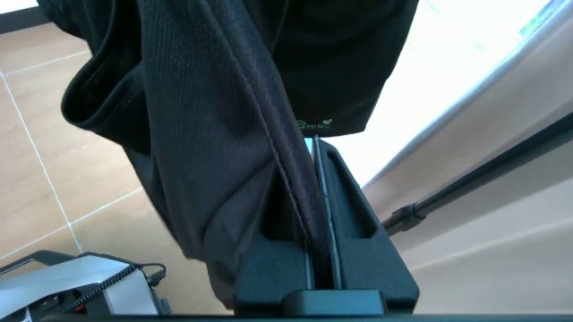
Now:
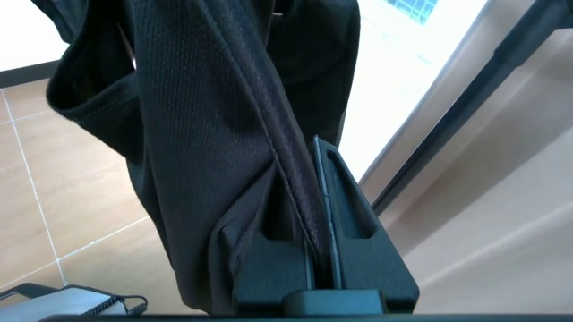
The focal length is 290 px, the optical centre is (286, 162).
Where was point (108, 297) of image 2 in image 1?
[127, 265]
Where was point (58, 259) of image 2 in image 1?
[70, 224]
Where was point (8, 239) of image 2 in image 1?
[16, 203]
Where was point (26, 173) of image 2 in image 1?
[25, 134]
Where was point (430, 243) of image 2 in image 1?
[466, 222]
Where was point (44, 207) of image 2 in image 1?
[48, 170]
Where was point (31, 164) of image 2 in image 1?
[30, 123]
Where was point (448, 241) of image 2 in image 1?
[490, 221]
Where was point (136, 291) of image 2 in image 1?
[152, 255]
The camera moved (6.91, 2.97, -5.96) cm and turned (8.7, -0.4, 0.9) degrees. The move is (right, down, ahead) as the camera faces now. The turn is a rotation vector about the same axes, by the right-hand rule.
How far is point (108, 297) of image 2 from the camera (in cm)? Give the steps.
Same point in image 1: (127, 265)
Lens distortion: small
Corrected for the turn = (127, 265) rotated by (-8.7, 0.4, -0.9) degrees = (121, 320)
Shift in y = 320 − 297 = 23 px
Pixels from centre = 320 − 162 = 158 px
Depth = (focal length × move down − pixels from centre × move ahead) / shift = (290 × 2.97 − 158 × (-5.96)) / 23 = (861.3 − (-941.68)) / 23 = 1802.98 / 23 = 78.4 cm
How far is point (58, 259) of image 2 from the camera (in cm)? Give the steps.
Same point in image 1: (70, 224)
Lens distortion: too large to triangulate
Estimated depth ≈ 102.2 cm
